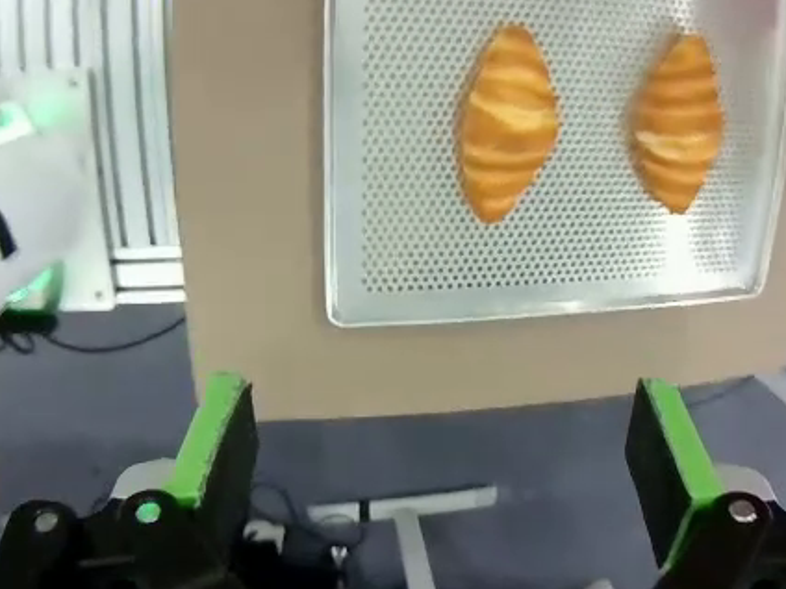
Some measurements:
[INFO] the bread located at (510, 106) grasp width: 3 in
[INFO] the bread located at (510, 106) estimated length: 5 in
